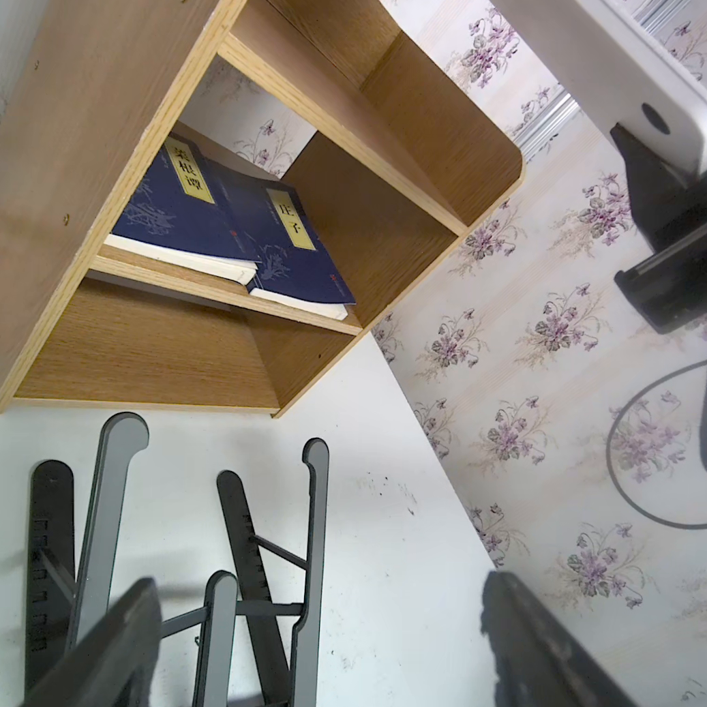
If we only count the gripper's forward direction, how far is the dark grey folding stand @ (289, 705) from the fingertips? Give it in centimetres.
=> 13.3 centimetres
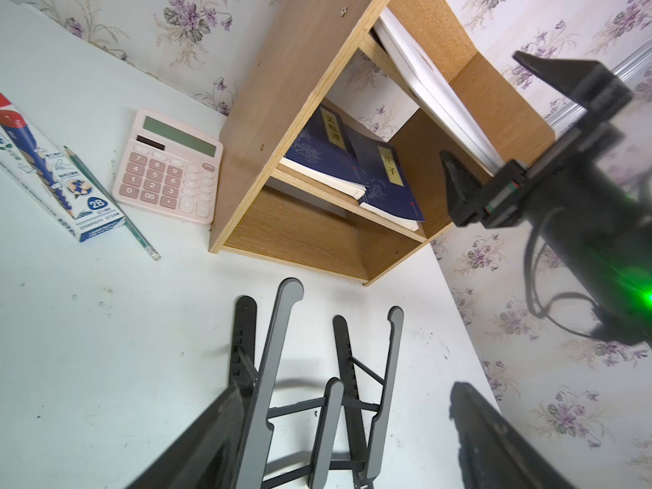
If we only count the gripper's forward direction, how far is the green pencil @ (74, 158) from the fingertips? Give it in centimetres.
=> 27.9 centimetres
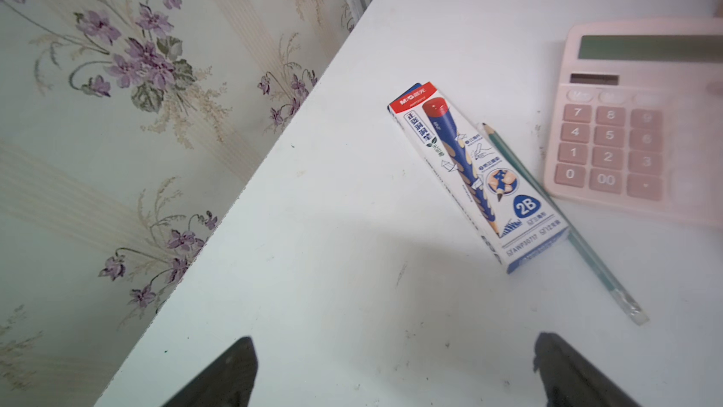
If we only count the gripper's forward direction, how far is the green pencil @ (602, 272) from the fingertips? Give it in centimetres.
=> 7.7 centimetres
